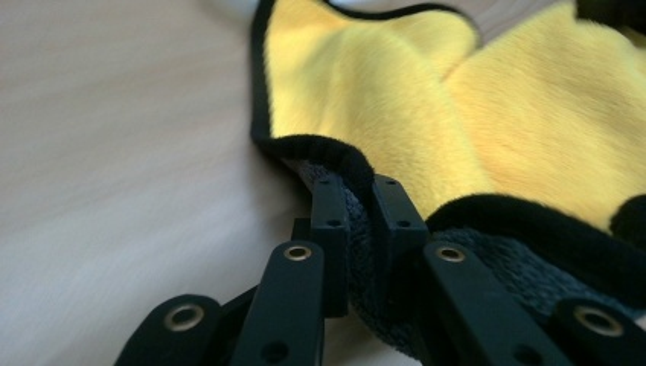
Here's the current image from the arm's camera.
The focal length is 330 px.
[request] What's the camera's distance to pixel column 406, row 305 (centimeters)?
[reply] 8 centimeters.
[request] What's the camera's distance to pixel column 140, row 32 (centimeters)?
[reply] 19 centimeters.
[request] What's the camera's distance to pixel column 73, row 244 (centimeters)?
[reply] 12 centimeters.
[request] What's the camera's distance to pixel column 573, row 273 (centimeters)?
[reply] 7 centimeters.
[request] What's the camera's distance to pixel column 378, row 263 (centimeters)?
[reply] 8 centimeters.
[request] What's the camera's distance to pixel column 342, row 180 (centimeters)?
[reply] 11 centimeters.
